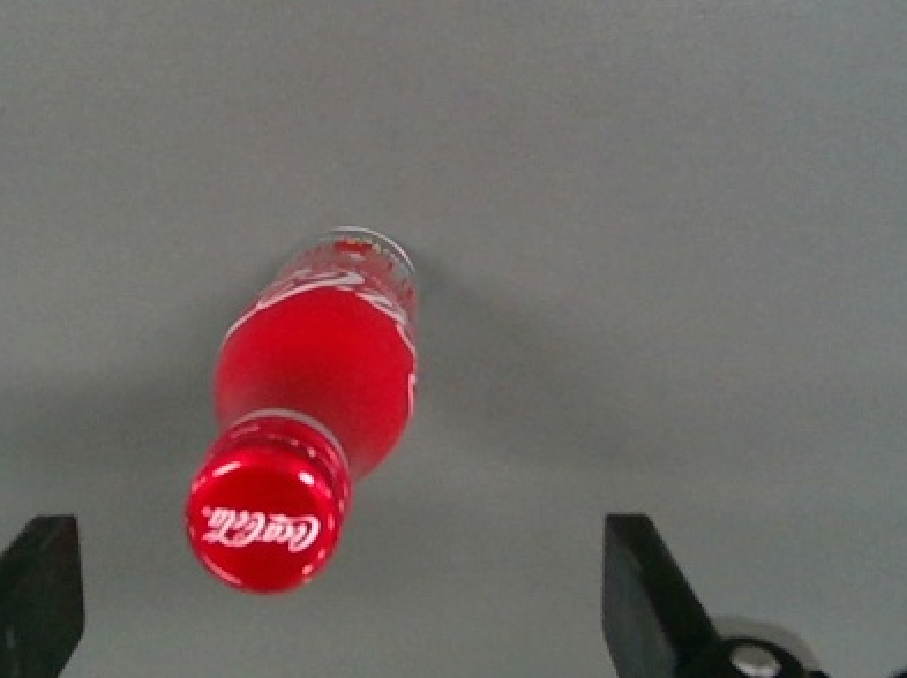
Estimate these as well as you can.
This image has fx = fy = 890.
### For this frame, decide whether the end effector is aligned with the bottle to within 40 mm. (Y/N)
Y

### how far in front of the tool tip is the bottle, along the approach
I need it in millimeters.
45 mm

